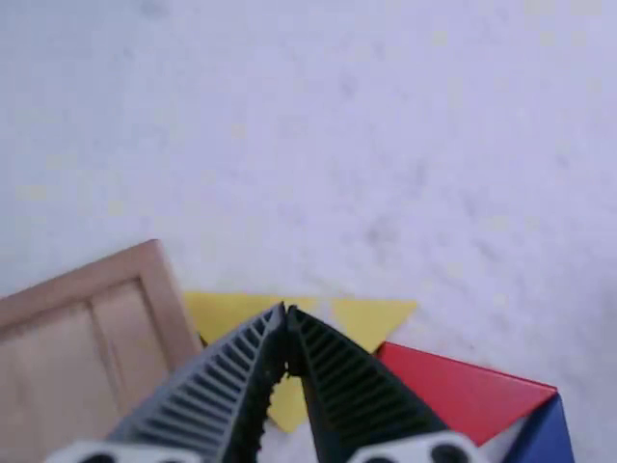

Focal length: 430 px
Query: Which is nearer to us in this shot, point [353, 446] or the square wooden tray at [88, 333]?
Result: I'd say point [353, 446].
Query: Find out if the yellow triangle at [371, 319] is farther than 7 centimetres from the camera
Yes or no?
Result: Yes
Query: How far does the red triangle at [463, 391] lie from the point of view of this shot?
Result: The depth is 16.7 centimetres.
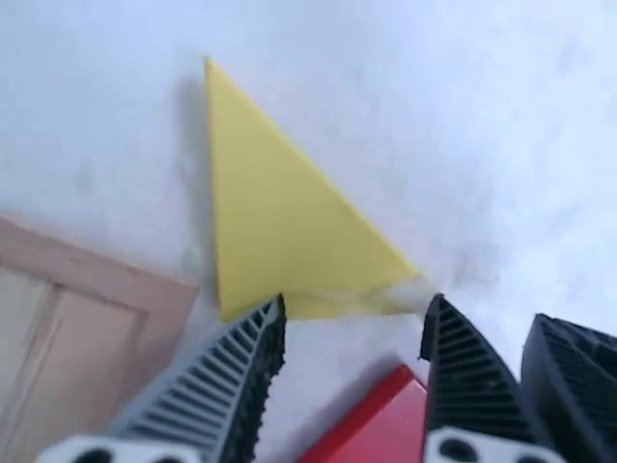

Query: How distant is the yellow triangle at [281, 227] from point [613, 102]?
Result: Best guess: 10.0 centimetres.
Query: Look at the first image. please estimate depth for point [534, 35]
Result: That's 19.2 centimetres.
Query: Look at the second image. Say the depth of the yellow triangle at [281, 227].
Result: It's about 11.4 centimetres away.
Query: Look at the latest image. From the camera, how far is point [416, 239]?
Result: I'd estimate 12.2 centimetres.
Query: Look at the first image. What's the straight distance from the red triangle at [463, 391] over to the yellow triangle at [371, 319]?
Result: 4.3 centimetres
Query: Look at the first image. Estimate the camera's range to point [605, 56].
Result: 19.0 centimetres or so.
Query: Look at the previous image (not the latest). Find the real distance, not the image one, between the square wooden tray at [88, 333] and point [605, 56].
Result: It comes to 24.7 centimetres.
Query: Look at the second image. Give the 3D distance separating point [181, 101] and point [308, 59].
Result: I'd say 3.3 centimetres.
